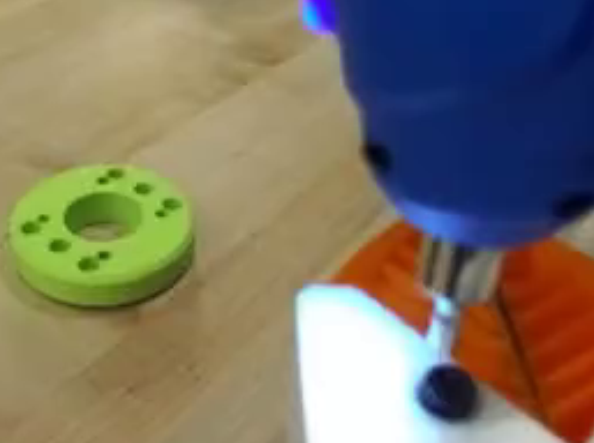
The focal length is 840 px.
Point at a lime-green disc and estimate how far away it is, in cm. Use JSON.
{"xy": [105, 218], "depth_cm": 42.9}
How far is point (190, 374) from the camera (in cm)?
36.3
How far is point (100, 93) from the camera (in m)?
0.54
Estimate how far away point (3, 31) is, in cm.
58.8
